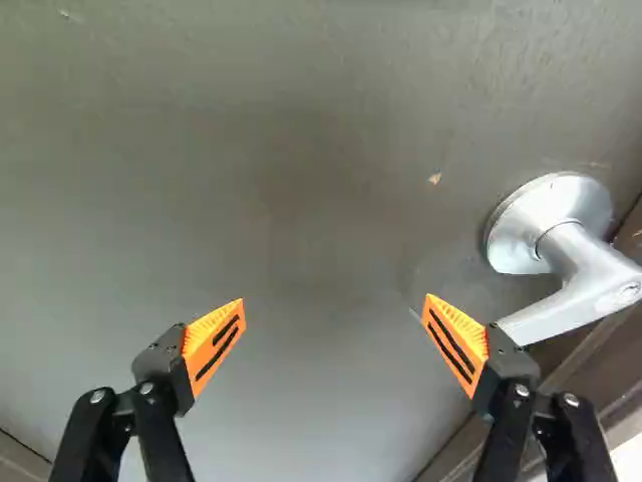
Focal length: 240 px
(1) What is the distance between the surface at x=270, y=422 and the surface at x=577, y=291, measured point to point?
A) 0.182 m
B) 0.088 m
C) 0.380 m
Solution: C) 0.380 m
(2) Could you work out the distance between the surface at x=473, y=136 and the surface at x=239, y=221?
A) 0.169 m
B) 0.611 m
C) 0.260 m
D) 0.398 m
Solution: A) 0.169 m
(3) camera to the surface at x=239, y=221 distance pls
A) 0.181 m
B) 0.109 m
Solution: A) 0.181 m
